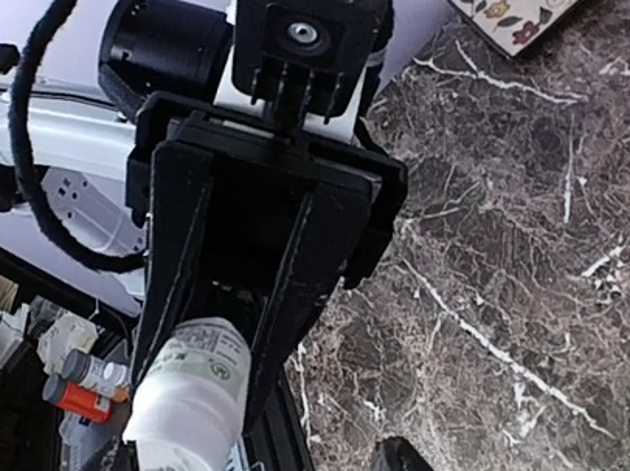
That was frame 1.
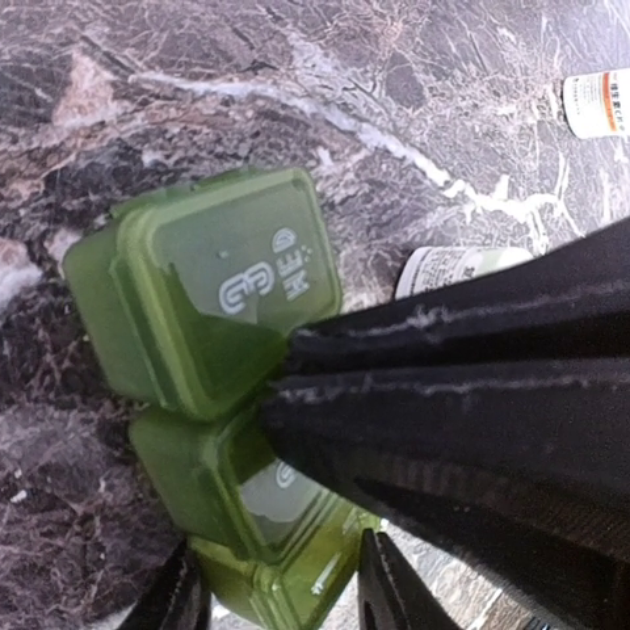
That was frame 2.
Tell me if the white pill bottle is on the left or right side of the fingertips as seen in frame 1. left
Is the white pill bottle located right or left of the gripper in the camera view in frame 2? right
